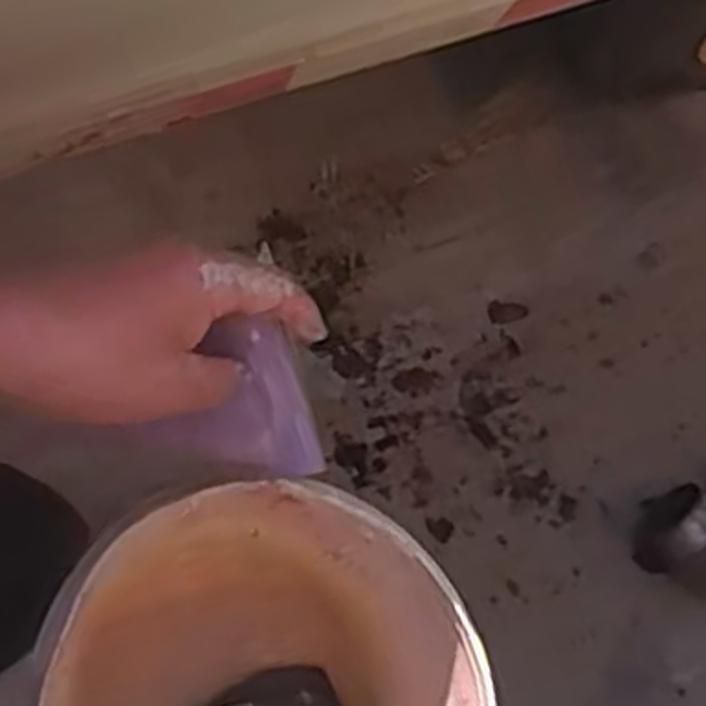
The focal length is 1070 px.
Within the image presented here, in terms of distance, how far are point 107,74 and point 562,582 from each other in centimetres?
115.9

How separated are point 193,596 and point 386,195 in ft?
2.857

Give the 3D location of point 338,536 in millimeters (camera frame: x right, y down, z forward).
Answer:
(-13, 120, 736)

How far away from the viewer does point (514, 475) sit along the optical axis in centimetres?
155.9

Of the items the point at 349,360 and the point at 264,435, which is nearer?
the point at 264,435

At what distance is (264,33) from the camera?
609 millimetres

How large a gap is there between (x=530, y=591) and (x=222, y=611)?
76.1 cm

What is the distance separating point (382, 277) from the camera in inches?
62.17

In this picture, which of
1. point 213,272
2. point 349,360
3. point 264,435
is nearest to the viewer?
point 213,272

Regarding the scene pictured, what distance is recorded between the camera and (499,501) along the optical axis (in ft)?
5.072

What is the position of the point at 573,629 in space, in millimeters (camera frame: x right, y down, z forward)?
(286, 366, 1553)

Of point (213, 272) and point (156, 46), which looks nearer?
point (213, 272)

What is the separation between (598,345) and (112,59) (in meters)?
1.159

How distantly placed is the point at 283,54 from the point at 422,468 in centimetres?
96.9

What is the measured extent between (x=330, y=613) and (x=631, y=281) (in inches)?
36.76

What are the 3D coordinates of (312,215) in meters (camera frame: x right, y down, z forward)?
(-0.063, -0.210, 1.614)

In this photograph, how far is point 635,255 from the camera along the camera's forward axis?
1657 mm

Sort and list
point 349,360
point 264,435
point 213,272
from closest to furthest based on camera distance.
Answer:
point 213,272 < point 264,435 < point 349,360

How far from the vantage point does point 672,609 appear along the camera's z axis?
1.571 metres

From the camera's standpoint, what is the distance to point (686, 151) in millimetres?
1674

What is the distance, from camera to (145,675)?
0.841m

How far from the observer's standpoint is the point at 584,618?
5.118ft

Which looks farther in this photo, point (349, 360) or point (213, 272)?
point (349, 360)
